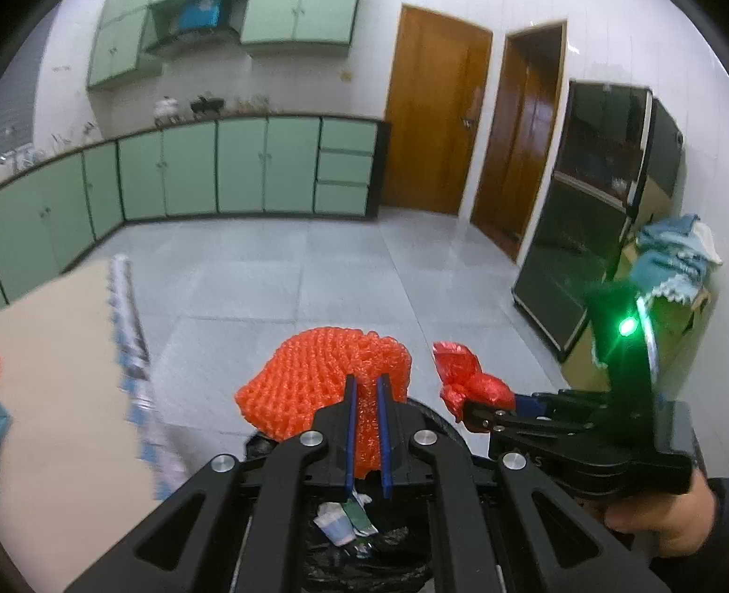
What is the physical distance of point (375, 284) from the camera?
135.5cm

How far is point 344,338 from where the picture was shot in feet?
0.466

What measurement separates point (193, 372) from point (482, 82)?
300.2 centimetres

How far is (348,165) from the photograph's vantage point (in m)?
1.819

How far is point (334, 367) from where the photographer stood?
0.418 ft

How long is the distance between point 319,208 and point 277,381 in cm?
198.1

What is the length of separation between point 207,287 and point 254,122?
46.25 inches

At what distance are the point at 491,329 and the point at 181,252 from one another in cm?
169.4

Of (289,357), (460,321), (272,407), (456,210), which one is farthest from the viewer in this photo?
(456,210)

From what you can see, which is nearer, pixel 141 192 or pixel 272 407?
pixel 272 407

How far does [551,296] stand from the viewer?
3.617 feet

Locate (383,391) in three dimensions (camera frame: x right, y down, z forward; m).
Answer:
(0.007, 0.035, 0.103)

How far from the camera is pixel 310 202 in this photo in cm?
193.8

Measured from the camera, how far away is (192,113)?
1.685 meters

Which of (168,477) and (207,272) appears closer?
(168,477)

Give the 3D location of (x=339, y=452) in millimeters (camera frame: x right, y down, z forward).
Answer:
(-7, 44, 72)

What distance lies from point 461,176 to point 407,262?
146.6cm

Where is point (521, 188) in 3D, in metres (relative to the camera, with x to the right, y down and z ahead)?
(1.503, -1.058, 2.334)

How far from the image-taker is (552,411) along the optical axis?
0.557 feet

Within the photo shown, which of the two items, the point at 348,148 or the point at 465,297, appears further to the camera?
the point at 348,148

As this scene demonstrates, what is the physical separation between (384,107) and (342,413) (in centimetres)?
255.8

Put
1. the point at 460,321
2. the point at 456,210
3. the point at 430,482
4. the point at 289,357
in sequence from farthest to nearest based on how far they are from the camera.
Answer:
the point at 456,210, the point at 460,321, the point at 289,357, the point at 430,482

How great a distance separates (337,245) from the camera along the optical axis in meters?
1.676
